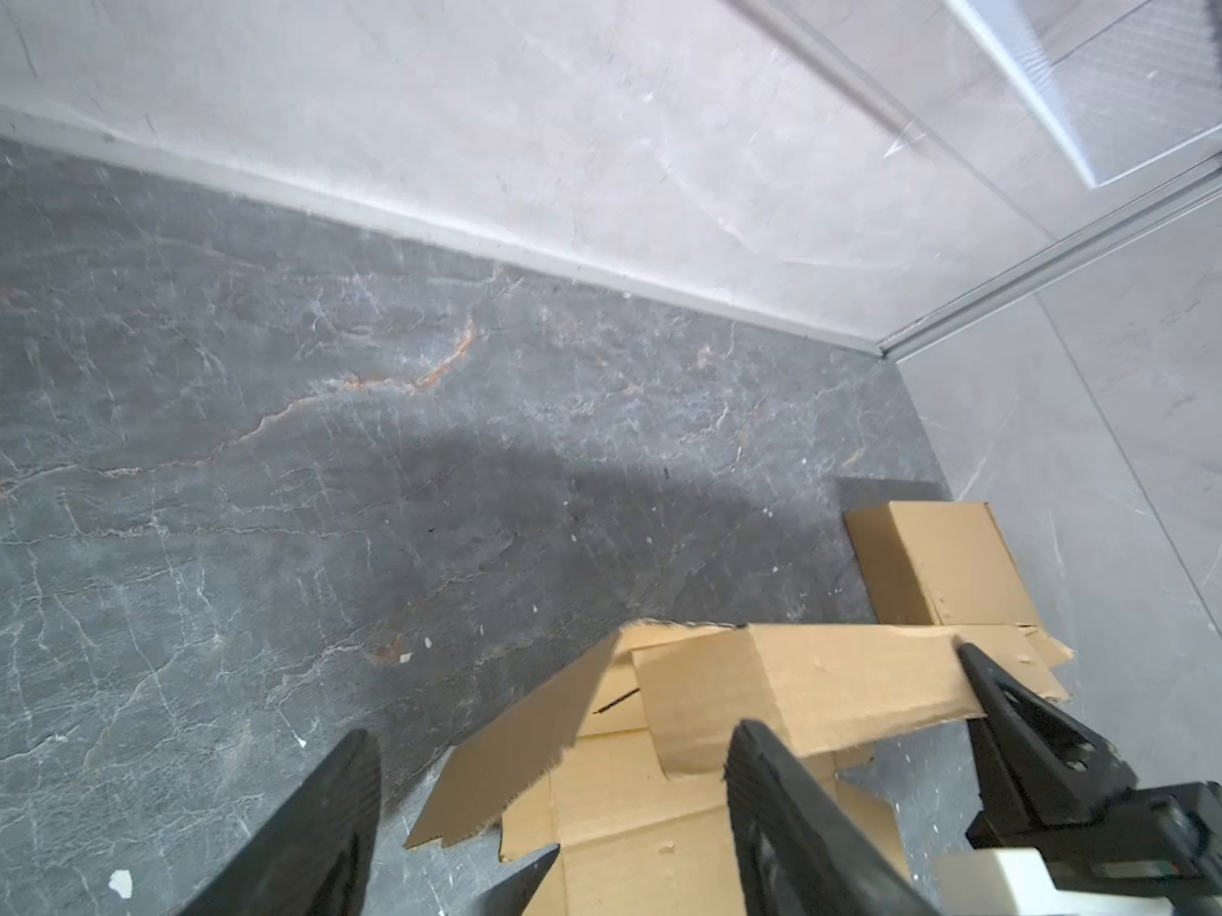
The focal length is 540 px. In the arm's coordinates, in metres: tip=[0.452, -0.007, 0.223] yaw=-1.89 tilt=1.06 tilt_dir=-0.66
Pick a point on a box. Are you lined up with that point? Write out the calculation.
Box: at (650, 897)
Where the gripper would land if lowered vertically: (323, 770)
Error right in the picture ≈ 0.194 m
Error up in the picture ≈ -0.063 m
Picture right, in the arm's axes = (cos(yaw), sin(yaw)) = (cos(-1.89), sin(-1.89)) = (-0.314, -0.949)
Picture up, in the arm's axes = (-sin(yaw), cos(yaw)) = (0.949, -0.314)
Move = error right * picture right + error up * picture up = 0.194 * (-0.314, -0.949) + (-0.063) * (0.949, -0.314) = (-0.121, -0.164) m
Target = tip + move = (0.452, -0.007) + (-0.121, -0.164) = (0.331, -0.171) m
Length of the move = sqrt((-0.121)^2 + (-0.164)^2) = 0.204 m
Lined up (within 0.02 m)? 0.204 >= 0.02, so no
